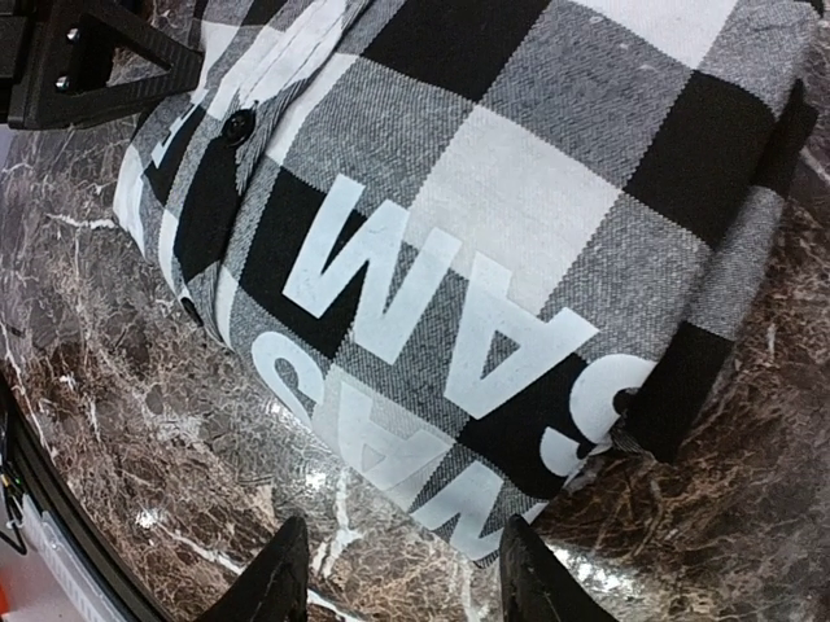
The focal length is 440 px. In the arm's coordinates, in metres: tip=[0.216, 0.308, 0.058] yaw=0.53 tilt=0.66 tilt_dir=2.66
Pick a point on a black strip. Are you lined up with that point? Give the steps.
Black strip: at (667, 404)
Where the gripper would land, going straight down: (436, 507)
Offset right in the image ~ 0.061 m
Offset up in the image ~ 0.028 m
Image right, in the arm's axes = (cos(yaw), sin(yaw)) = (cos(0.53), sin(0.53)) = (0.863, 0.506)
Image up, in the arm's axes = (-sin(yaw), cos(yaw)) = (-0.506, 0.863)
Move = offset right * image right + offset up * image up = 0.061 * (0.863, 0.506) + 0.028 * (-0.506, 0.863) = (0.038, 0.055) m
New position = tip + move = (0.216, 0.308) + (0.038, 0.055) = (0.254, 0.363) m
Length of the move = sqrt(0.038**2 + 0.055**2) = 0.067 m
Lined up (within 0.02 m)? 0.067 >= 0.02, so no
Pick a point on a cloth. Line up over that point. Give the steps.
Cloth: at (474, 226)
Where the gripper would land, going straight down: (436, 507)
Offset right in the image ~ 0.016 m
Offset up in the image ~ 0.072 m
Image right, in the arm's axes = (cos(yaw), sin(yaw)) = (cos(0.53), sin(0.53)) = (0.863, 0.506)
Image up, in the arm's axes = (-sin(yaw), cos(yaw)) = (-0.506, 0.863)
Move = offset right * image right + offset up * image up = 0.016 * (0.863, 0.506) + 0.072 * (-0.506, 0.863) = (-0.023, 0.070) m
New position = tip + move = (0.216, 0.308) + (-0.023, 0.070) = (0.193, 0.378) m
Length of the move = sqrt((-0.023)**2 + 0.070**2) = 0.074 m
Already lined up (within 0.02 m)? 0.074 >= 0.02, so no
